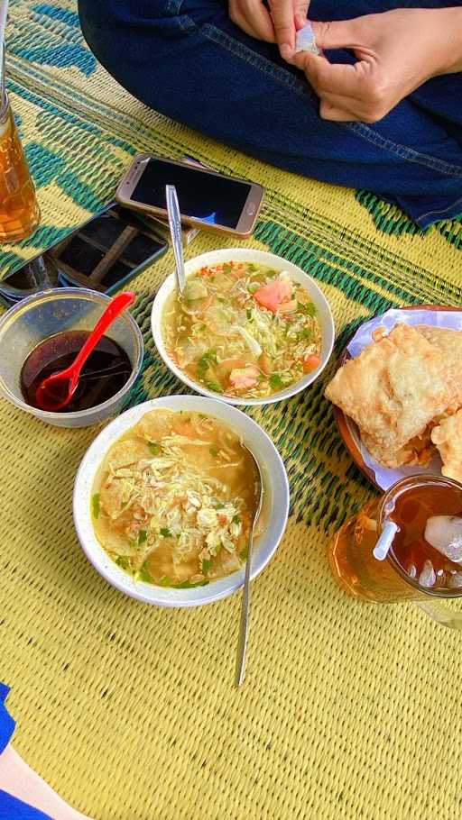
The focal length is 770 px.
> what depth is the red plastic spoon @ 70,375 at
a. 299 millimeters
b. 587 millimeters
b. 587 millimeters
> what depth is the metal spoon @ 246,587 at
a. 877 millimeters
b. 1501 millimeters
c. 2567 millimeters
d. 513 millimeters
d. 513 millimeters
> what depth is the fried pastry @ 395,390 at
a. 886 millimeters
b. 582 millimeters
b. 582 millimeters
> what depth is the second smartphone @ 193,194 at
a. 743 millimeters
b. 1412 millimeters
a. 743 millimeters
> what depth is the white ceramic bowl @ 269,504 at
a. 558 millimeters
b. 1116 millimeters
a. 558 millimeters
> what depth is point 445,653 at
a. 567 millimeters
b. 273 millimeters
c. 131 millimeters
a. 567 millimeters
